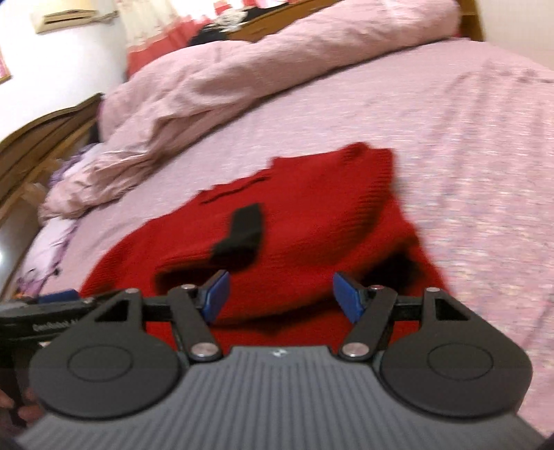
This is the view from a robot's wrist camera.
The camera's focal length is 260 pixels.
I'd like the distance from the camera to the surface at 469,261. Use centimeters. 16.5 centimeters
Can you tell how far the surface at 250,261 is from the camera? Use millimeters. 217 millimeters
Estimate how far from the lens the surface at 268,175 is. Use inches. 14.4 inches
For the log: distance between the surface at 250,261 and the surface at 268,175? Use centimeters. 17.8 centimeters
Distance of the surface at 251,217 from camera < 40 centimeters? yes
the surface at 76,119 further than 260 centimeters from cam no
